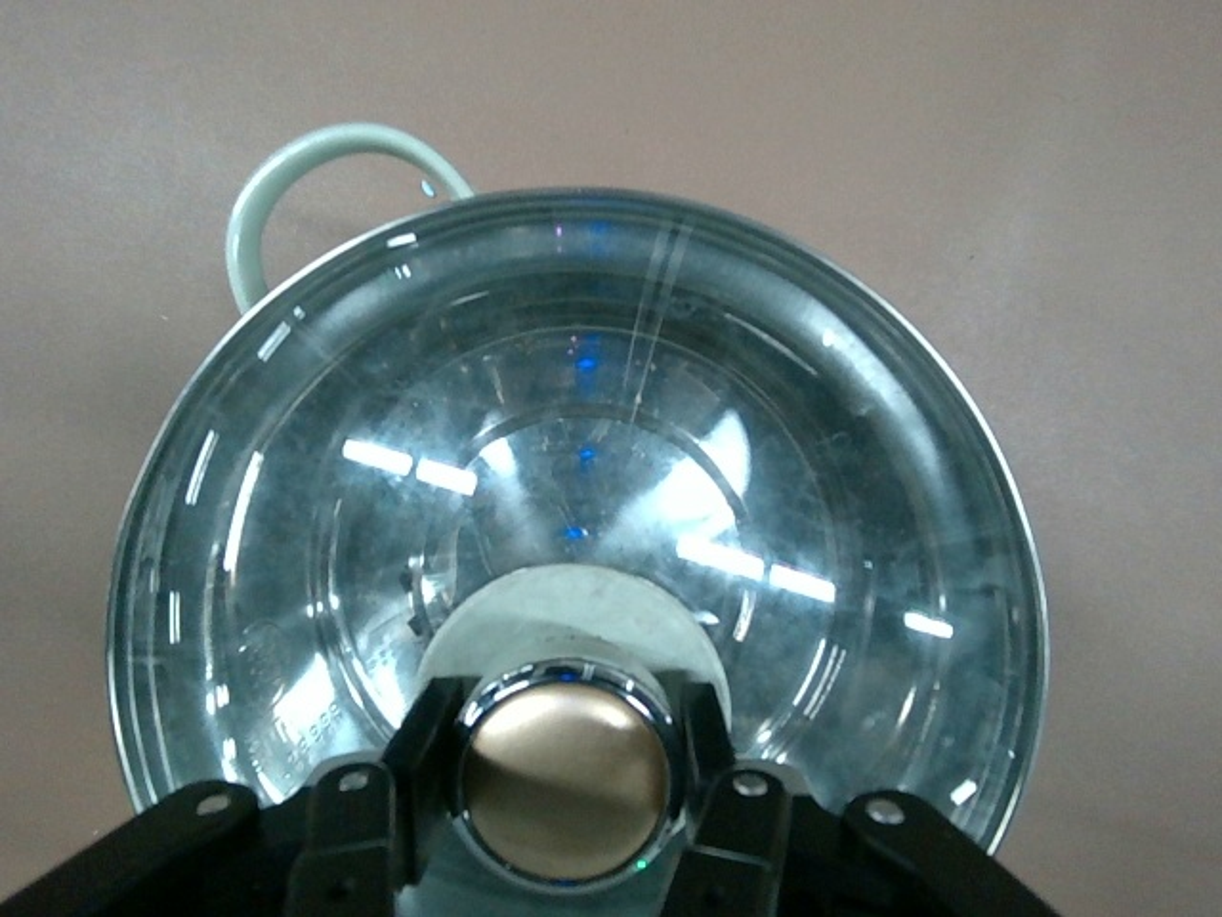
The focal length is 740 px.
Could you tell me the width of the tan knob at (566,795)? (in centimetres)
4 centimetres
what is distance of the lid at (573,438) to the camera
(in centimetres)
20 centimetres
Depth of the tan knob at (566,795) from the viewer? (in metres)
0.13 metres
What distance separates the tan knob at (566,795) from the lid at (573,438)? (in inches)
4 inches
